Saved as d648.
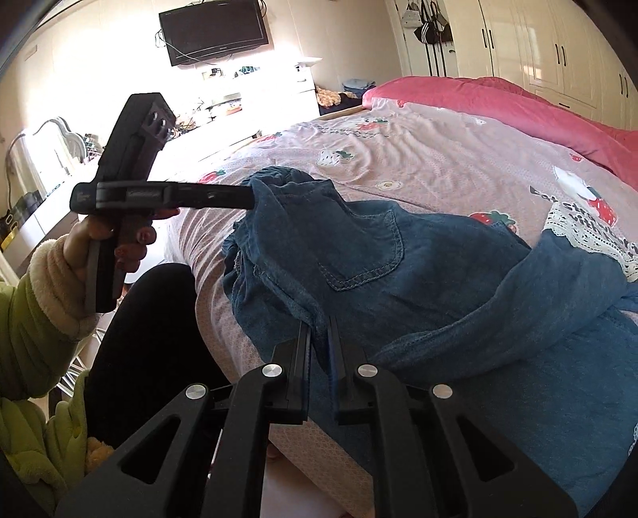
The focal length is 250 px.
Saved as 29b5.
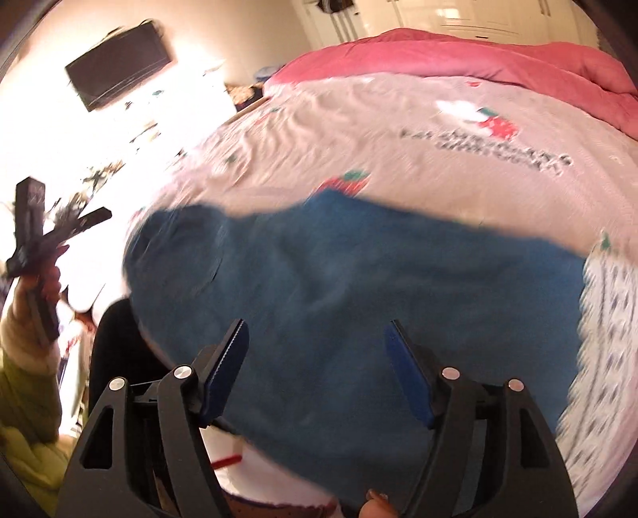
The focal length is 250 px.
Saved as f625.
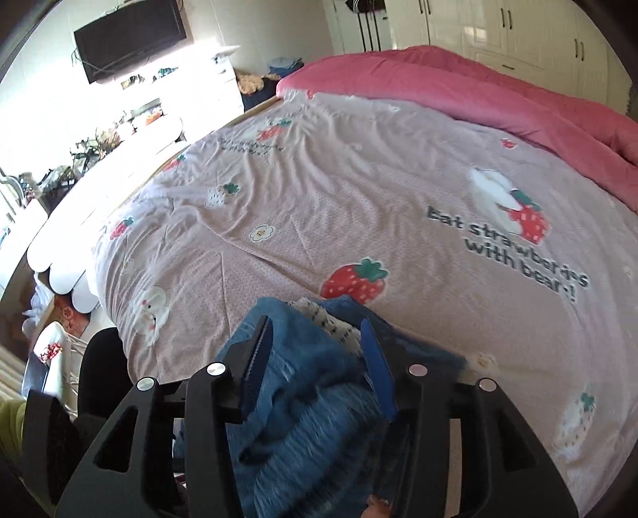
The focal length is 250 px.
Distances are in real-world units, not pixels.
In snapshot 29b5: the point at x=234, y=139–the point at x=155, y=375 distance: 57.2 centimeters
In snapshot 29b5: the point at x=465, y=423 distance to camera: 4.7 centimeters
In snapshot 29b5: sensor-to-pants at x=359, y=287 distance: 16.0 centimeters
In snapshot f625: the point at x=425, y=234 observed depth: 27.2 centimeters
